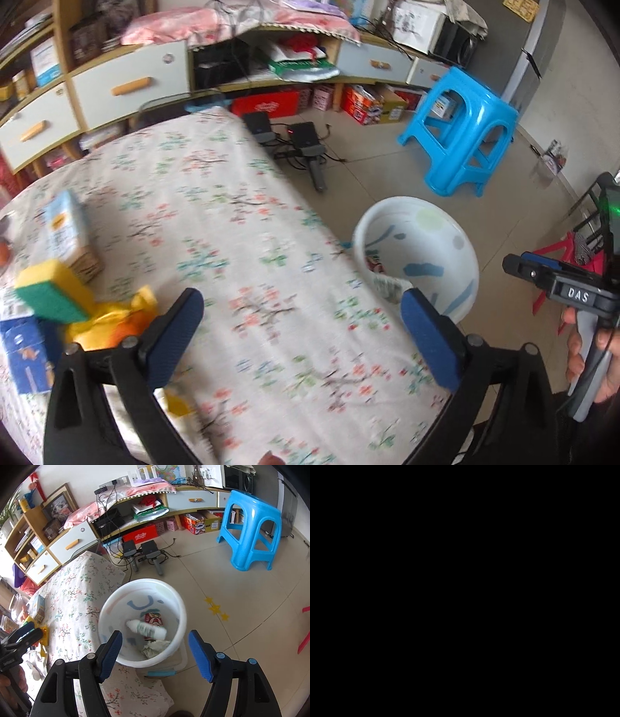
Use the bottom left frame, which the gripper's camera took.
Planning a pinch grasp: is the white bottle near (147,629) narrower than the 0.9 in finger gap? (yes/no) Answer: No.
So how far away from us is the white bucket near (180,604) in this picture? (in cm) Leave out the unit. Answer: 21.8
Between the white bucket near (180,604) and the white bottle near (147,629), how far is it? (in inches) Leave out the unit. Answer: 4.8
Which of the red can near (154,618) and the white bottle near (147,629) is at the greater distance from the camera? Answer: red can
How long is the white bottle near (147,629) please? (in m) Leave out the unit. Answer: 0.115
